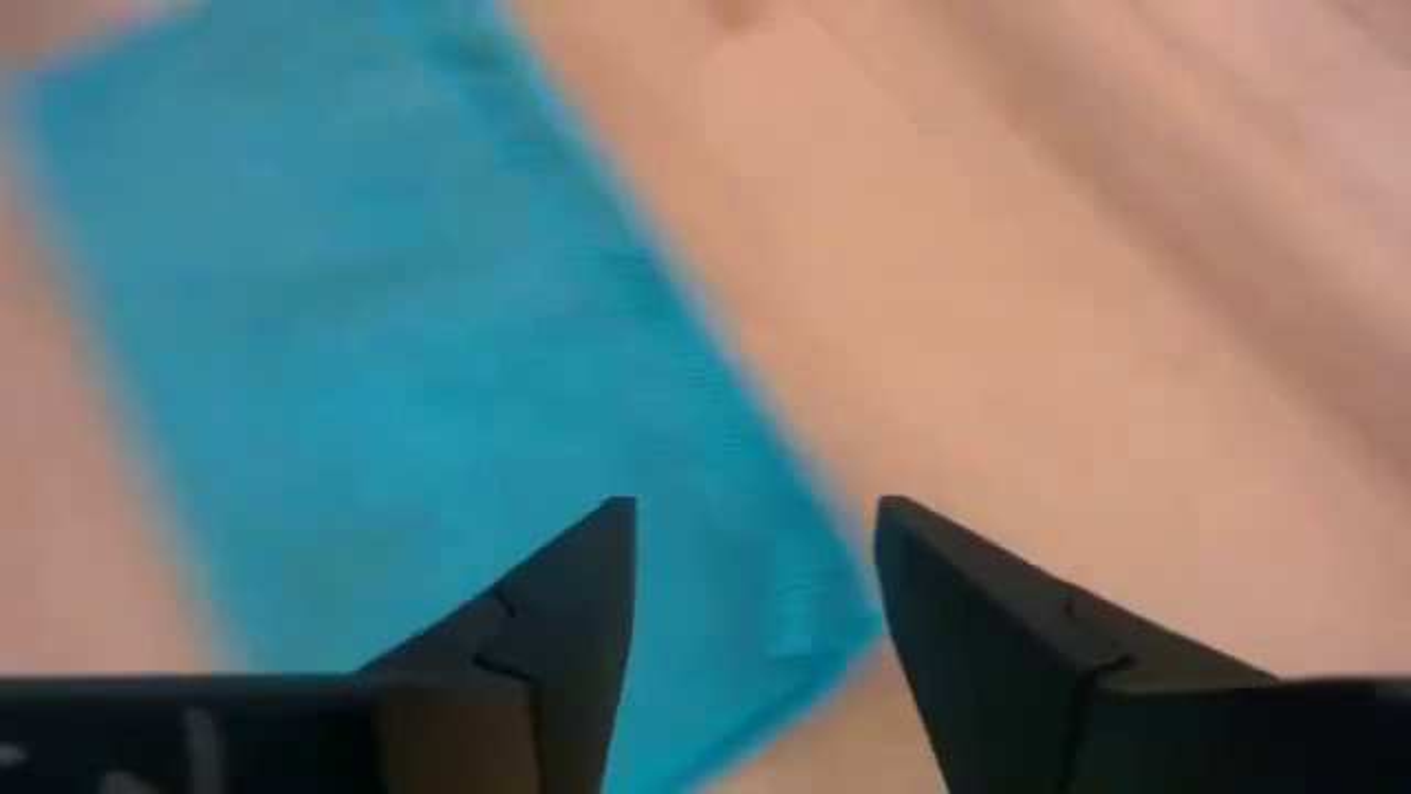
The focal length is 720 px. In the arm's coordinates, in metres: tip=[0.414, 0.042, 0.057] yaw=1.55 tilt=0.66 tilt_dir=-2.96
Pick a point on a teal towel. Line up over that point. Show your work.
Teal towel: pixel (419, 365)
Where the gripper would land: (789, 554)
Offset right in the image ≈ -0.100 m
Offset up in the image ≈ 0.053 m
Image right, in the arm's axes = (cos(yaw), sin(yaw)) = (cos(1.55), sin(1.55)) = (0.021, 1.000)
Image up, in the arm's axes = (-sin(yaw), cos(yaw)) = (-1.000, 0.021)
Move = offset right × image right + offset up × image up = -0.100 × (0.021, 1.000) + 0.053 × (-1.000, 0.021) = (-0.055, -0.099) m
New position = tip + move = (0.414, 0.042) + (-0.055, -0.099) = (0.359, -0.057) m
Length of the move = √((-0.055)² + (-0.099)²) = 0.113 m
Lined up before moving (within 0.02 m)? 0.113 ≥ 0.02, so no
